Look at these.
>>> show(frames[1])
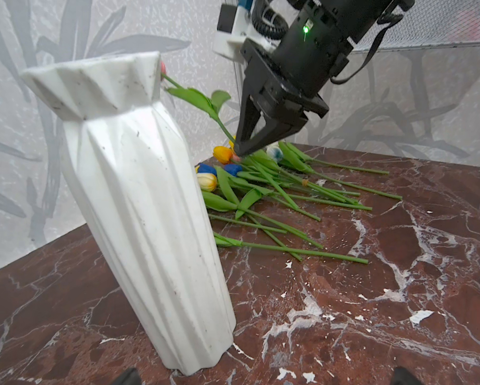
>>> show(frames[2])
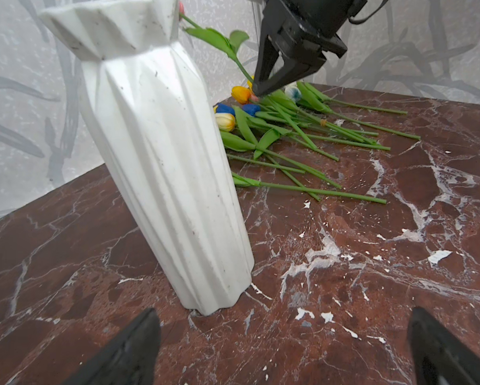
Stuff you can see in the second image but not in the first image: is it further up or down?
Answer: Down.
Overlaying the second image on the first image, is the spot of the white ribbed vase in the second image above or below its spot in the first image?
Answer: Above.
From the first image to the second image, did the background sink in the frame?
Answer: No.
